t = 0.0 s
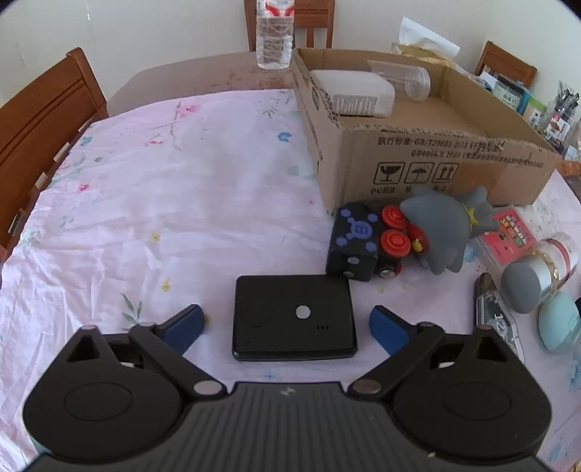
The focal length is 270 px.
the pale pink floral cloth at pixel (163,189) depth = 210 millimetres
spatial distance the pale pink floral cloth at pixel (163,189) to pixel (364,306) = 181 millimetres
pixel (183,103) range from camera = 315 millimetres
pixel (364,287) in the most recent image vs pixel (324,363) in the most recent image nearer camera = Pixel (324,363) in the most recent image
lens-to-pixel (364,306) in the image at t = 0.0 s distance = 156 millimetres
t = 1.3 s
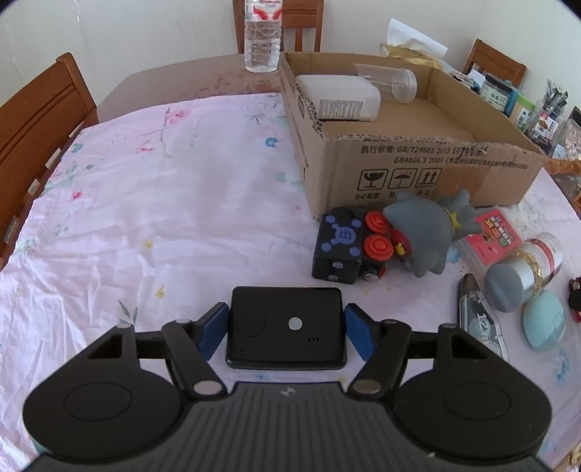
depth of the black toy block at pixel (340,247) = 159 millimetres
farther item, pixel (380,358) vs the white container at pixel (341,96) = The white container at pixel (341,96)
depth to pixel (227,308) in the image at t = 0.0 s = 152 millimetres
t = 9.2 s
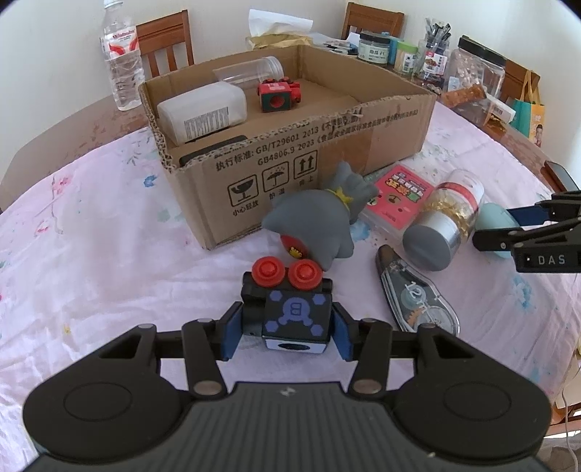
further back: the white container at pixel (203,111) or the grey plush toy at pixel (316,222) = The white container
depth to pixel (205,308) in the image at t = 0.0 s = 152 millimetres
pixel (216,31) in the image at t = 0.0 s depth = 889 millimetres
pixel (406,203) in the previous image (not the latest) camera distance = 162 millimetres
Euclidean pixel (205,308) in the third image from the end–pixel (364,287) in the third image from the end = 98 millimetres
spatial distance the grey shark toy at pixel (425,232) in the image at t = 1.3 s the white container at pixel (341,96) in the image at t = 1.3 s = 175 millimetres
